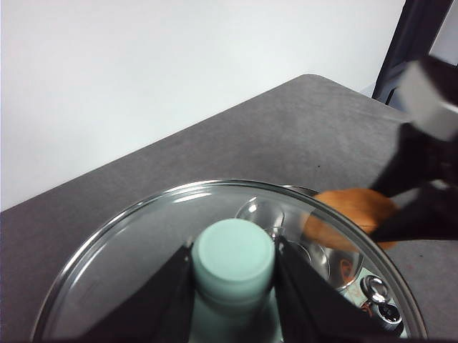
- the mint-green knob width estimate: 2.6 centimetres
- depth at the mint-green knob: 10.8 centimetres
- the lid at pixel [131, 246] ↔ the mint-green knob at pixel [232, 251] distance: 7.4 centimetres
